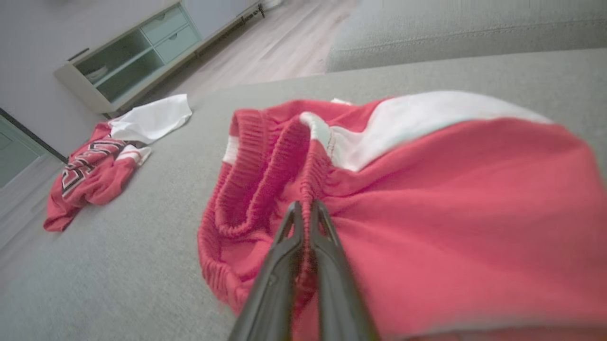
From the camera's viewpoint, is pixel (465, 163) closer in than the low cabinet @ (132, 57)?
yes

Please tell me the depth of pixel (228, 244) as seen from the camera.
Pixel (228, 244) has a depth from the camera of 13.4 centimeters.

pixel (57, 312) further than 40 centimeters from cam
no

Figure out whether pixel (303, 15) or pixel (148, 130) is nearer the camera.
In the depth comparison of pixel (148, 130) and pixel (303, 15), the closer one is pixel (148, 130).

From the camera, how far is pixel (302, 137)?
Pixel (302, 137) is at a depth of 12.4 centimeters.

